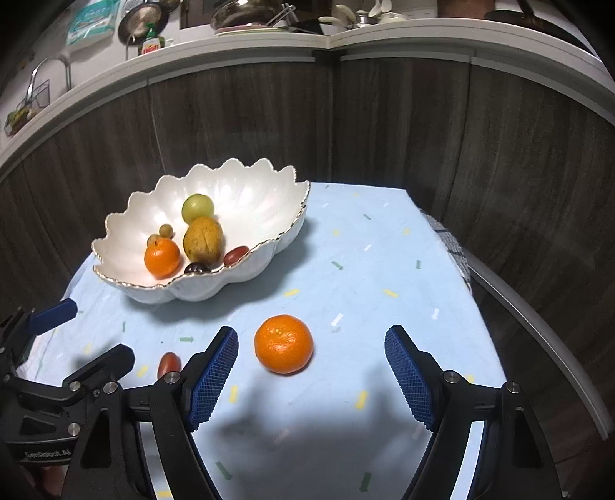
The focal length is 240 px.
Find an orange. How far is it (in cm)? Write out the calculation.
Pixel: (283, 340)
Edges: (262, 323), (305, 365)
Apparent span = √((305 − 262)² + (365 − 323)²) = 60 px
Physical span ≈ 4.3 cm
Distance = focal length × physical span ÷ apparent span = 240 × 4.3 ÷ 60 = 17.2 cm
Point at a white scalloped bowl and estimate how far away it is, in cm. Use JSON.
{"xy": [259, 202], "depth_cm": 33.8}
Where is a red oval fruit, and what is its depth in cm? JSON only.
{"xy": [169, 362], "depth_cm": 15.9}
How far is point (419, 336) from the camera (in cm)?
18.4
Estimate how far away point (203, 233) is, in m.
0.246
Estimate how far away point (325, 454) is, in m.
0.121
